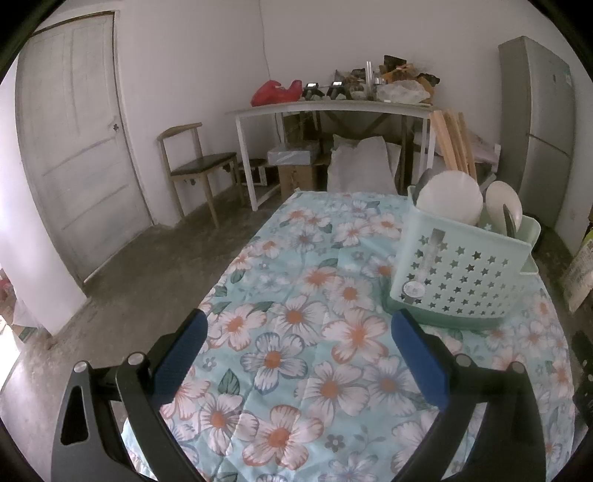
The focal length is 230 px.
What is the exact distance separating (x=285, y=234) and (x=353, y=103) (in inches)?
33.97

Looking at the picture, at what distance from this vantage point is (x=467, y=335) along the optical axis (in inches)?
8.01

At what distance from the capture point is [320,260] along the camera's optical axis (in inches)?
13.20

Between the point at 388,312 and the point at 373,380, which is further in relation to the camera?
the point at 388,312

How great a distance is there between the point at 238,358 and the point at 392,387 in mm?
158

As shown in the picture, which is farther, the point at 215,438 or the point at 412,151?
the point at 412,151

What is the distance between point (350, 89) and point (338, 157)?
1.557 feet

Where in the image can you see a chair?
[196,167]

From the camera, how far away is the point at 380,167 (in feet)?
4.783

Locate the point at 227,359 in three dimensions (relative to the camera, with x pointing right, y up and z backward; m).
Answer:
(-0.073, -0.116, -0.216)

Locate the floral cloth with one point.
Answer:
(297,355)

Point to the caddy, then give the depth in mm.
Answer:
(459, 274), 180 mm

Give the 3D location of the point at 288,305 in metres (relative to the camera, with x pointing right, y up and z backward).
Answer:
(-0.009, -0.064, -0.260)

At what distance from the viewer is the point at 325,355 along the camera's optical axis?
0.214 metres

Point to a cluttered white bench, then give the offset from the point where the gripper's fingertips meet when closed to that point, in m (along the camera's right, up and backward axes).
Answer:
(333, 106), offset (0.182, 0.730, -0.815)

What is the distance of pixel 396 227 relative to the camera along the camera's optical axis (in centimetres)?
36.2

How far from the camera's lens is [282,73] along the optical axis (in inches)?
74.56

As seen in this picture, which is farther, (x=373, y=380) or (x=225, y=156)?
(x=225, y=156)

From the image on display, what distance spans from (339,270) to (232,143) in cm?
199.5

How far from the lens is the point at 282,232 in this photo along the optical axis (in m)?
0.411

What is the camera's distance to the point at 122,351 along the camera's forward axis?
0.719 metres
